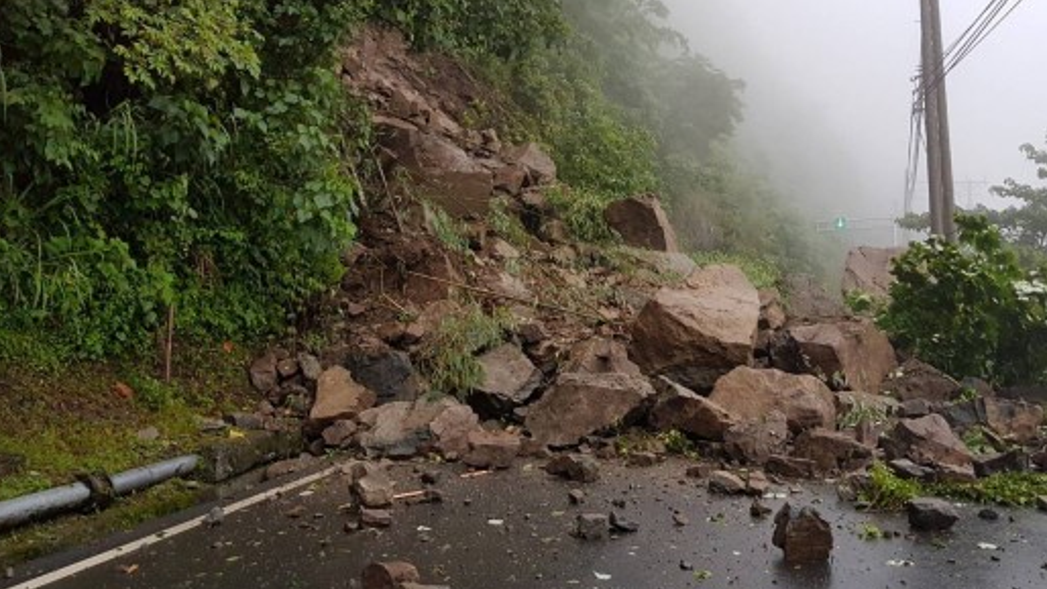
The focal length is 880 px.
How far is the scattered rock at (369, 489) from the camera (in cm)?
625.8
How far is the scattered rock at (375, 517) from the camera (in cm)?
593.0
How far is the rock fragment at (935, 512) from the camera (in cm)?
589.1
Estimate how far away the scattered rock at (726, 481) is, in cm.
693.8
